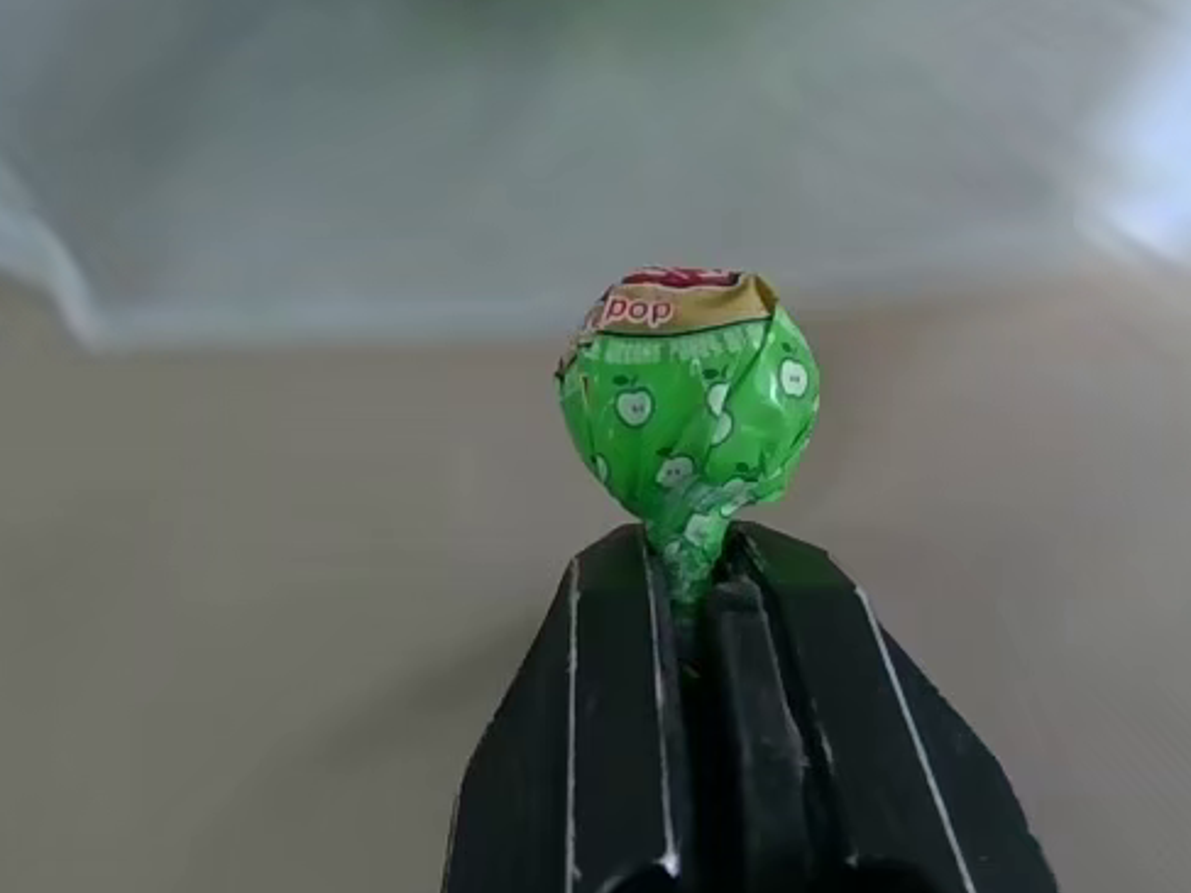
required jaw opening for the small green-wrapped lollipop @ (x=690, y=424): 22mm
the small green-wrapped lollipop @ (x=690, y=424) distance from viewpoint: 85mm
